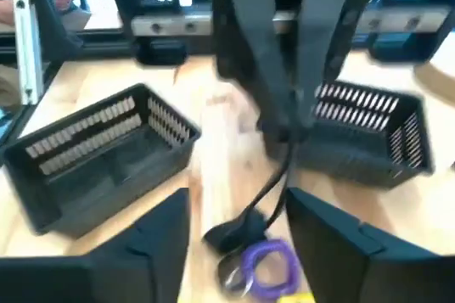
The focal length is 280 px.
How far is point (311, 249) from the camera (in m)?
0.084
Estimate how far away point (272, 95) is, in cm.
11.1
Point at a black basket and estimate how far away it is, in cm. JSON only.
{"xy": [87, 164], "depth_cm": 30.3}
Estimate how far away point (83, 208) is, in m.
0.221
